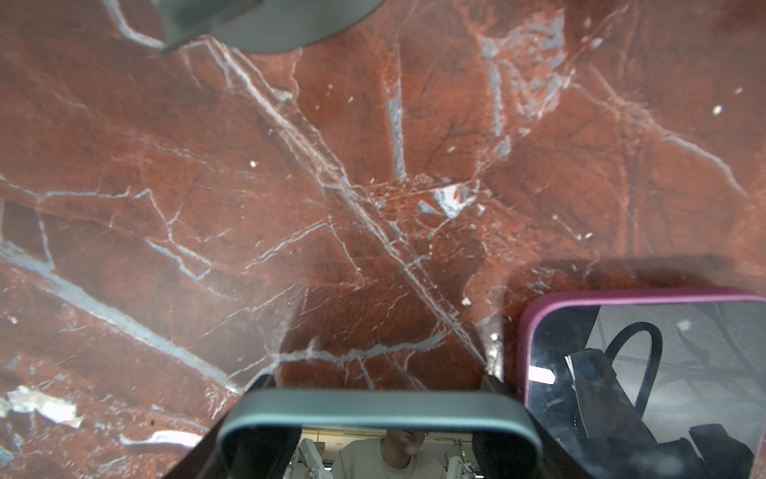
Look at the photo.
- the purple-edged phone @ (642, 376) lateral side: right
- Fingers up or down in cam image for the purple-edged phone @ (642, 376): up
